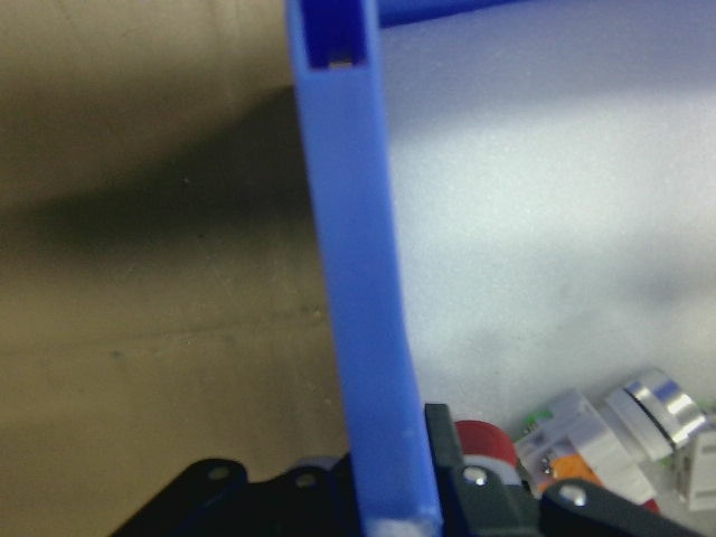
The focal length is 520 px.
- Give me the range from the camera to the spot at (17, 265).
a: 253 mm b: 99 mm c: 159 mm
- a
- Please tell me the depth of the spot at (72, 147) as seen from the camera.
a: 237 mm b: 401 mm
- a
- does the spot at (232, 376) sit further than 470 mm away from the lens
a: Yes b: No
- b
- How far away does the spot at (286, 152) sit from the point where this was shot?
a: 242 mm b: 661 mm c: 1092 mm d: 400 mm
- a
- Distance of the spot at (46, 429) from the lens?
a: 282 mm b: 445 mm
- a
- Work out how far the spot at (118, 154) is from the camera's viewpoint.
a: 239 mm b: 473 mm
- a
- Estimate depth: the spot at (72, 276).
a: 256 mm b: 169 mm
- a
